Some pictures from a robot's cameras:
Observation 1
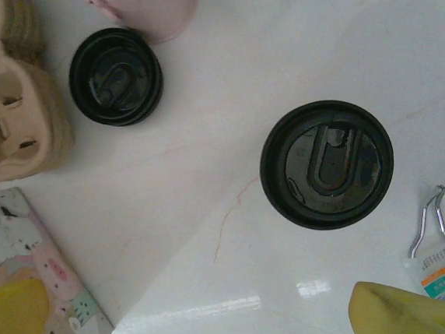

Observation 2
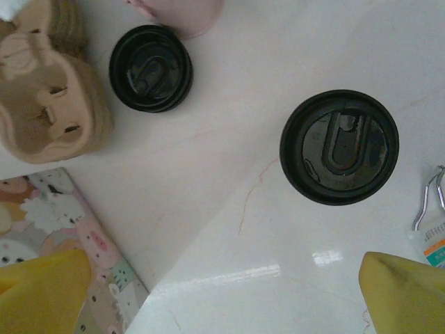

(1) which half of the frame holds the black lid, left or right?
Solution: Right.
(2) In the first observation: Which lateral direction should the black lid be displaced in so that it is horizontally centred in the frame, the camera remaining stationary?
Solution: Left.
